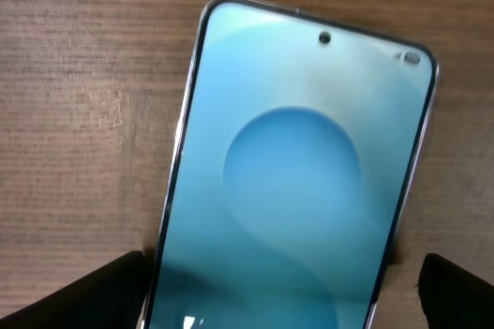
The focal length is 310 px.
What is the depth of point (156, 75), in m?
0.093
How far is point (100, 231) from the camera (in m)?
0.097
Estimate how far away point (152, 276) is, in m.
0.097
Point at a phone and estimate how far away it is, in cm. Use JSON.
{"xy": [309, 88], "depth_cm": 8.9}
